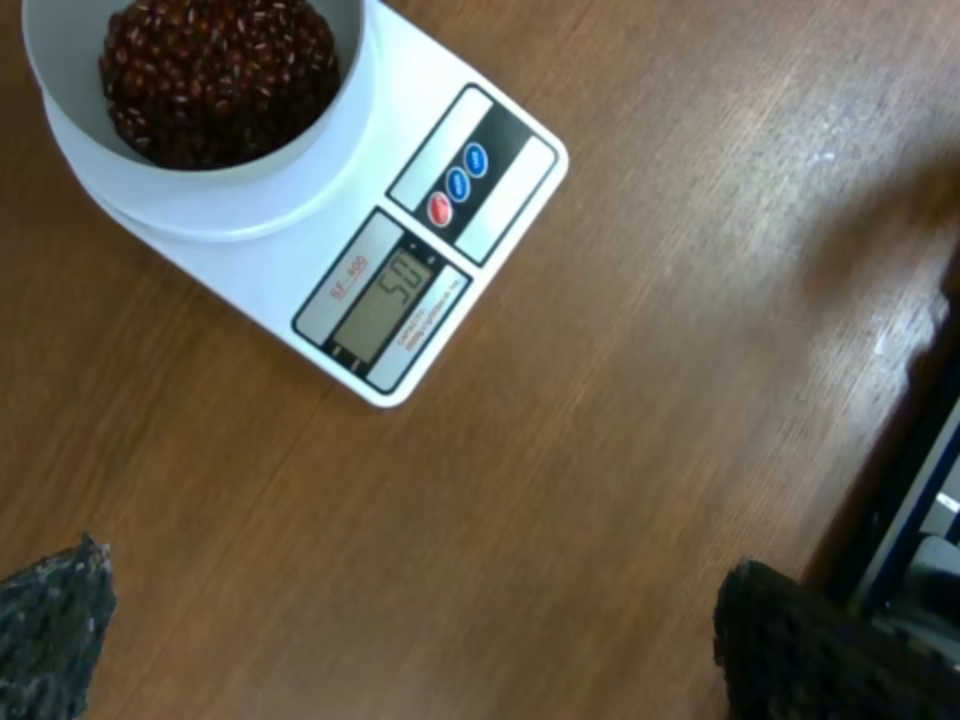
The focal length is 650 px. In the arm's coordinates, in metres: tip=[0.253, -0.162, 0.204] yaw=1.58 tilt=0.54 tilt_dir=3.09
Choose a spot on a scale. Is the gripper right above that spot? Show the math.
Scale: pixel (359, 281)
Where the gripper would land: (405, 468)
Gap right in the picture: about -0.022 m
Gap up in the picture: about 0.086 m
Picture right, in the arm's axes = (cos(yaw), sin(yaw)) = (cos(1.58), sin(1.58)) = (-0.009, 1.000)
Picture up, in the arm's axes = (-sin(yaw), cos(yaw)) = (-1.000, -0.009)
Move = gap right * picture right + gap up * picture up = -0.022 * (-0.009, 1.000) + 0.086 * (-1.000, -0.009) = (-0.086, -0.023) m
Target = tip + move = (0.253, -0.162) + (-0.086, -0.023) = (0.167, -0.185) m
Distance to move = sqrt((-0.086)^2 + (-0.023)^2) = 0.089 m
Lined up (within 0.02 m)? 0.089 >= 0.02, so no
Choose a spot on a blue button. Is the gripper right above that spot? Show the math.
Blue button: pixel (475, 153)
Where the gripper would land: (405, 468)
Gap right in the picture: about 0.030 m
Gap up in the picture: about 0.148 m
Picture right, in the arm's axes = (cos(yaw), sin(yaw)) = (cos(1.58), sin(1.58)) = (-0.009, 1.000)
Picture up, in the arm's axes = (-sin(yaw), cos(yaw)) = (-1.000, -0.009)
Move = gap right * picture right + gap up * picture up = 0.030 * (-0.009, 1.000) + 0.148 * (-1.000, -0.009) = (-0.148, 0.029) m
Target = tip + move = (0.253, -0.162) + (-0.148, 0.029) = (0.105, -0.133) m
Distance to move = sqrt((-0.148)^2 + 0.029^2) = 0.151 m
Lined up (within 0.02 m)? 0.151 >= 0.02, so no
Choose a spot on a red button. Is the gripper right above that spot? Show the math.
Red button: pixel (439, 203)
Where the gripper would land: (405, 468)
Gap right in the picture: about 0.014 m
Gap up in the picture: about 0.124 m
Picture right, in the arm's axes = (cos(yaw), sin(yaw)) = (cos(1.58), sin(1.58)) = (-0.009, 1.000)
Picture up, in the arm's axes = (-sin(yaw), cos(yaw)) = (-1.000, -0.009)
Move = gap right * picture right + gap up * picture up = 0.014 * (-0.009, 1.000) + 0.124 * (-1.000, -0.009) = (-0.124, 0.013) m
Target = tip + move = (0.253, -0.162) + (-0.124, 0.013) = (0.129, -0.149) m
Distance to move = sqrt((-0.124)^2 + 0.013^2) = 0.125 m
Lined up (within 0.02 m)? 0.125 >= 0.02, so no
